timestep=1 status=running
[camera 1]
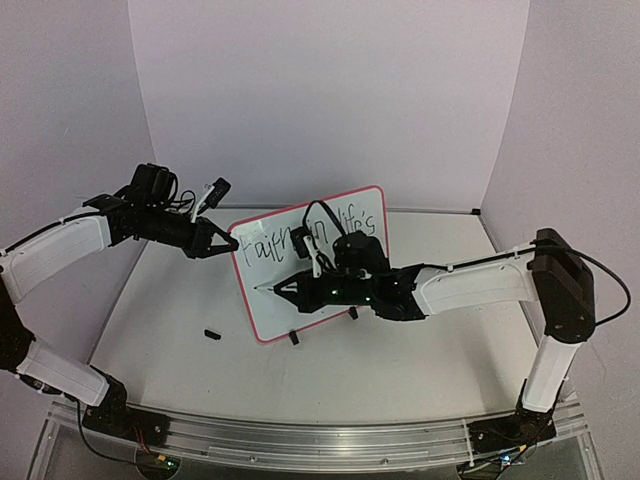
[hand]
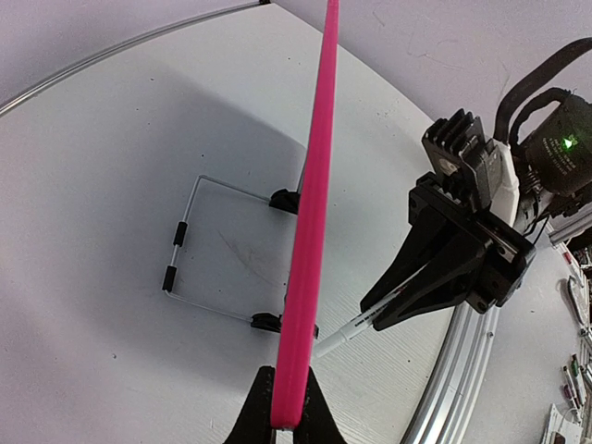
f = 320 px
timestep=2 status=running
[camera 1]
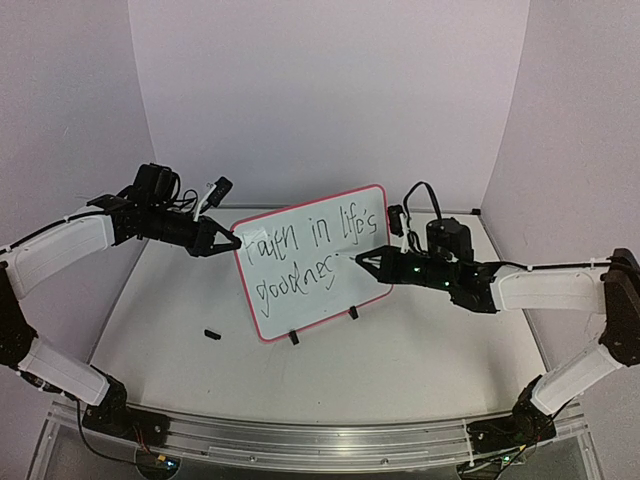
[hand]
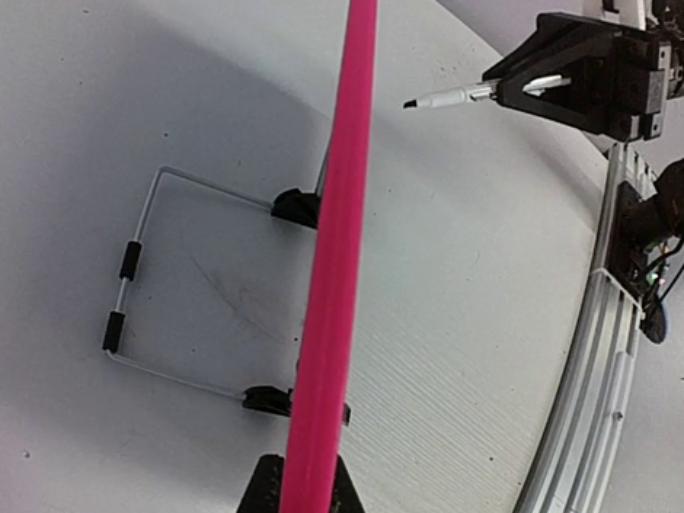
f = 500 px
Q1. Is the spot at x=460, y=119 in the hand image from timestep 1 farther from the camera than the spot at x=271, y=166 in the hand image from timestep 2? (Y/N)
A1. N.

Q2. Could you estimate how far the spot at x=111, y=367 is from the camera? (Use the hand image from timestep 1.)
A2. 25.2 cm.

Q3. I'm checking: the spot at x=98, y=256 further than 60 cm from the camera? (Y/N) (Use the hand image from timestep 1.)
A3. N.

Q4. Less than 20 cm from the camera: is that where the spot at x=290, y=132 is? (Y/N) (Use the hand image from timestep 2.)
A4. N.

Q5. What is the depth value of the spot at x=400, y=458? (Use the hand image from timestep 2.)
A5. 35.8 cm.

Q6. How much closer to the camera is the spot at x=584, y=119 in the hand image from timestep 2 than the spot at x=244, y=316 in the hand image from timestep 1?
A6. 6.2 cm.

